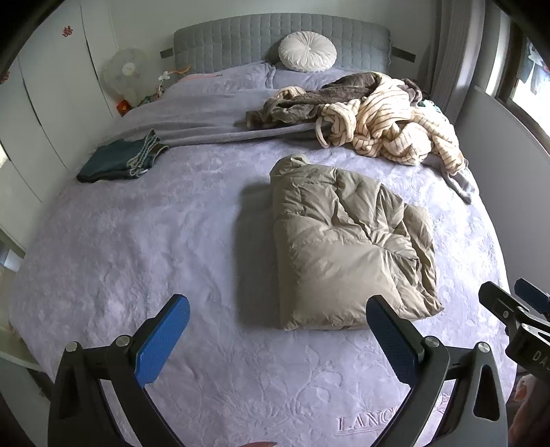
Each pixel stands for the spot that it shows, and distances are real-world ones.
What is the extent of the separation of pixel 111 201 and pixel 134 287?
332 mm

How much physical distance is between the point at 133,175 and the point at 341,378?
31.09 inches

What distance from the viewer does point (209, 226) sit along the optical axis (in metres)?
0.470

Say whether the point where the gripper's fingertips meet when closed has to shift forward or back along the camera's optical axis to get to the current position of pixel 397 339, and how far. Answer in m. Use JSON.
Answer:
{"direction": "back", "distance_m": 0.059}

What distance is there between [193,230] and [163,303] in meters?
0.180

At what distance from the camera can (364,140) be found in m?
0.592

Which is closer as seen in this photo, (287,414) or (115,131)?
(287,414)

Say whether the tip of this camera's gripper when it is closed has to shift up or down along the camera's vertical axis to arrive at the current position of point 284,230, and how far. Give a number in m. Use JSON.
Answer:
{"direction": "up", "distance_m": 0.041}

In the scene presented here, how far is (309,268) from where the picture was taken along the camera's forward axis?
301mm

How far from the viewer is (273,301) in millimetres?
375

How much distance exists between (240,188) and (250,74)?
1.027 meters

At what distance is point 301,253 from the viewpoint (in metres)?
0.318

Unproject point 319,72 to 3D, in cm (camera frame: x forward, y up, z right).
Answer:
(102.1, 100.5, 26.3)

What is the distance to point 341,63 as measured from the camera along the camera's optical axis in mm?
1062

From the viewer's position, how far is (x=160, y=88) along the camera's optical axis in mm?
1324

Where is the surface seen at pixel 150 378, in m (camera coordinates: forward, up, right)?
(0.061, -0.060, -0.052)

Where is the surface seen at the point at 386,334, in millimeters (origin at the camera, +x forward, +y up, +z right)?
(83, -48, 52)

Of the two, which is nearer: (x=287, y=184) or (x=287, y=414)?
(x=287, y=414)

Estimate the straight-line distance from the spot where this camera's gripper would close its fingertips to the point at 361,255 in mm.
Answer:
215

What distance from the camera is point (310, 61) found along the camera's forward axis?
96.0cm

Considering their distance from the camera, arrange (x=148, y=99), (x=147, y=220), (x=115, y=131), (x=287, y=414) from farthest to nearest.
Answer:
1. (x=148, y=99)
2. (x=115, y=131)
3. (x=147, y=220)
4. (x=287, y=414)

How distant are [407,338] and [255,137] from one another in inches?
27.04

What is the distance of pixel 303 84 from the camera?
38.45 inches

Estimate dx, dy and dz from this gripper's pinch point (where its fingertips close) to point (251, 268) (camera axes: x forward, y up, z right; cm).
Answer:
(28.4, -3.2, -5.1)

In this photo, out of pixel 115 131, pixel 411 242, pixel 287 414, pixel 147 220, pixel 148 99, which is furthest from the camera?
pixel 148 99

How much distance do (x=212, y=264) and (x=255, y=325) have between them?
0.152m

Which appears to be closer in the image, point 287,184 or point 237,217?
point 287,184
